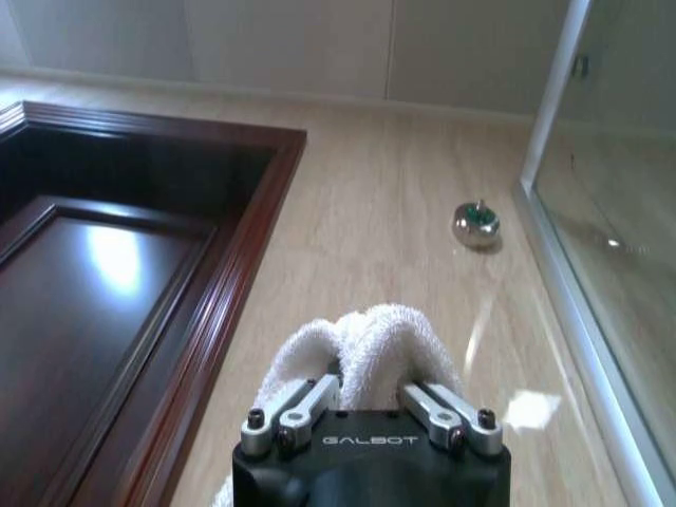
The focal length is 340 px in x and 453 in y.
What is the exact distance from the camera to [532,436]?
16.58 inches

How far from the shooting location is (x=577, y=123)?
0.625 metres

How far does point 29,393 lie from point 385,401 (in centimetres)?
66.4

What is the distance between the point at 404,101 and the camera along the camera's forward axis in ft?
3.414

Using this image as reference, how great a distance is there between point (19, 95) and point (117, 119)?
442mm

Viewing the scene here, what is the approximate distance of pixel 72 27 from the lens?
3.582ft

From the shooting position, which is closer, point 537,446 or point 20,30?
point 537,446

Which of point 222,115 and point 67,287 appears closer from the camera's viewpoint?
point 67,287

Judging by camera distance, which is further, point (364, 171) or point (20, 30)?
point (20, 30)

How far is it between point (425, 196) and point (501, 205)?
0.544 feet

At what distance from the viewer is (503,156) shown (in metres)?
0.898

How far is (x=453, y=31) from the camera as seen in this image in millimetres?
938

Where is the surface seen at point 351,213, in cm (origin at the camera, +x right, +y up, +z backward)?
(2.4, 7.3, -71.7)

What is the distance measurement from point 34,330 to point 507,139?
1149mm

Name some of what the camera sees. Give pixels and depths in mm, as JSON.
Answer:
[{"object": "towel", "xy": [369, 343], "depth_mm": 173}]

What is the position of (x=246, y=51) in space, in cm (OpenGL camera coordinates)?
(-28.3, 47.9, -104.5)

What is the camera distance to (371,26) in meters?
0.966

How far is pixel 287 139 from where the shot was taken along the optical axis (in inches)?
34.68
